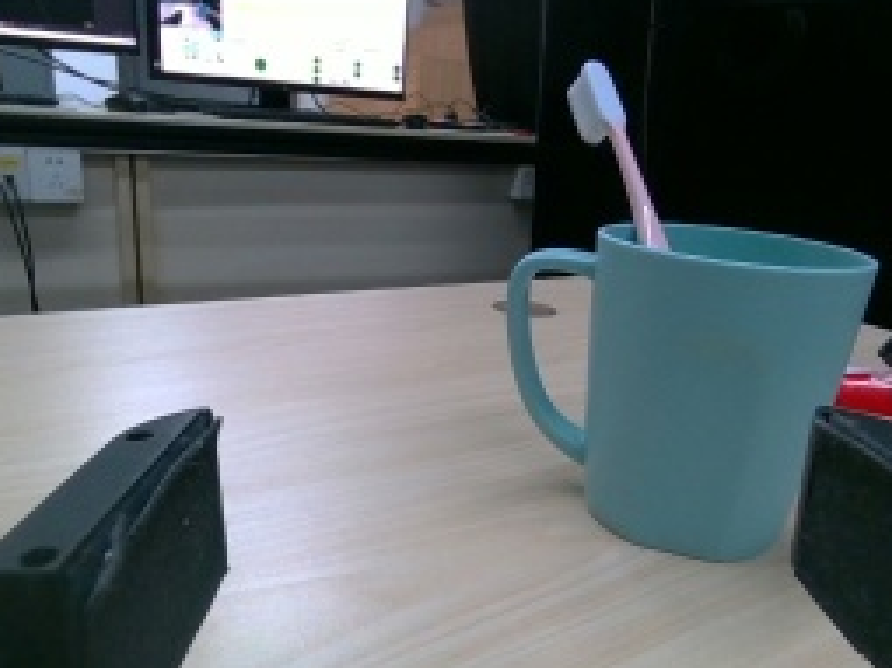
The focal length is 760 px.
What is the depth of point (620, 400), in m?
0.25
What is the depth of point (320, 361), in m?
0.42
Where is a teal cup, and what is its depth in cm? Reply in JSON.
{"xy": [725, 320], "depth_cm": 21.8}
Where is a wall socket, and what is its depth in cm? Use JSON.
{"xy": [40, 169], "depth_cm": 124.5}
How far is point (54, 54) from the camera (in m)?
1.58
